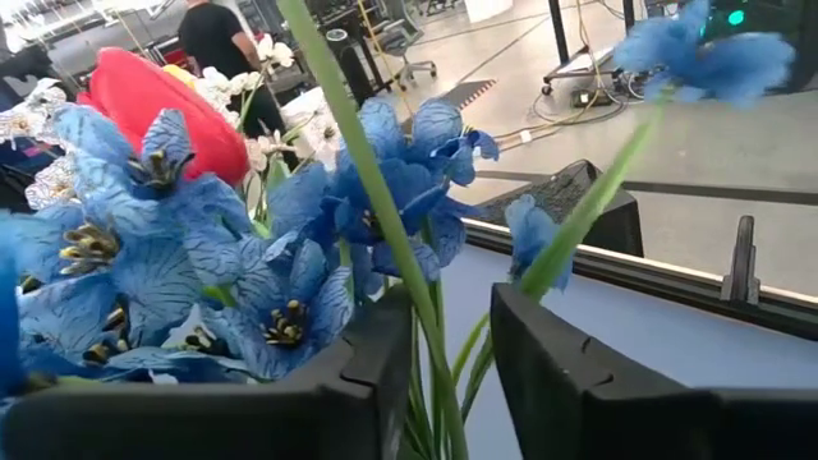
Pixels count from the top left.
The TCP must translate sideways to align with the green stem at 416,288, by 1 cm to the left.
